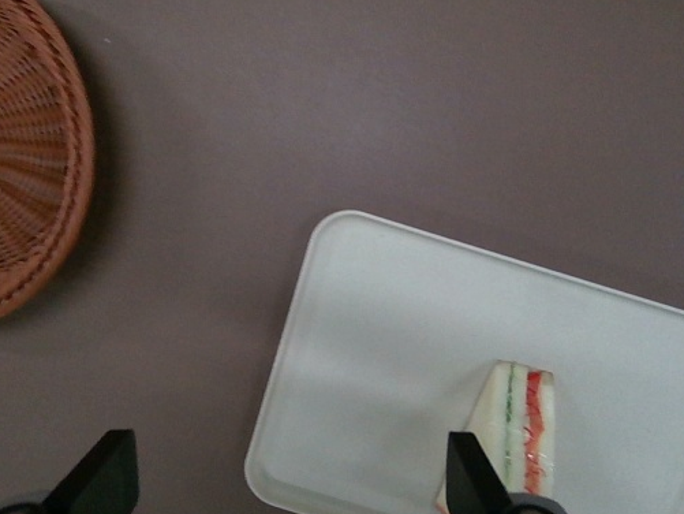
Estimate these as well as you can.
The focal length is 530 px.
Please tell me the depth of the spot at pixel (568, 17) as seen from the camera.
Somewhere near 409 mm.
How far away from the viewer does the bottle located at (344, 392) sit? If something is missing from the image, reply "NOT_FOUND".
NOT_FOUND
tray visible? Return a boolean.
True
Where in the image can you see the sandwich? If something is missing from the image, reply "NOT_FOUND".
(519, 424)
